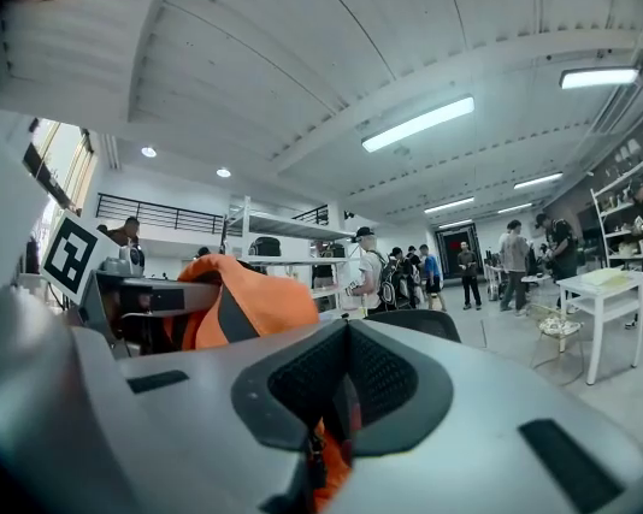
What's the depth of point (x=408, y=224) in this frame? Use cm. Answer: 475.0 cm
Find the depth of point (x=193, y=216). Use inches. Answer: 267.9 in
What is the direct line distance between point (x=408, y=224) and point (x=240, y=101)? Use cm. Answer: 480.9 cm
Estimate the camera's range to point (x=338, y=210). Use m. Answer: 3.552 m
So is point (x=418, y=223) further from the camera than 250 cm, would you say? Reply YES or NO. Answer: YES
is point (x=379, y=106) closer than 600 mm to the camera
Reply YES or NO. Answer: NO
